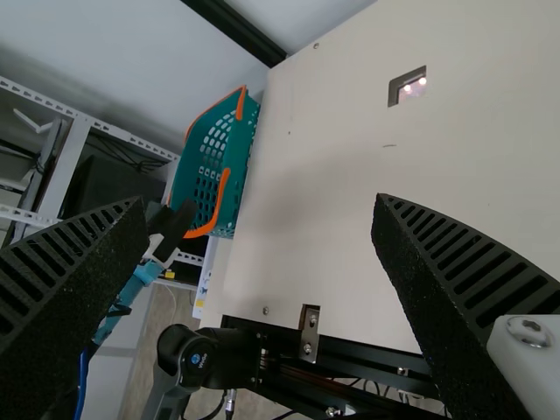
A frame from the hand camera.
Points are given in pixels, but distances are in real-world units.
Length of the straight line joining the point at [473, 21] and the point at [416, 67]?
Estimated: 9.0 centimetres.

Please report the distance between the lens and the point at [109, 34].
The camera is 93.2 centimetres from the point at [109, 34].

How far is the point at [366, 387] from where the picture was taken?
About 45.6 centimetres from the camera.

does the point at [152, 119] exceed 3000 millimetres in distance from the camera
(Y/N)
N

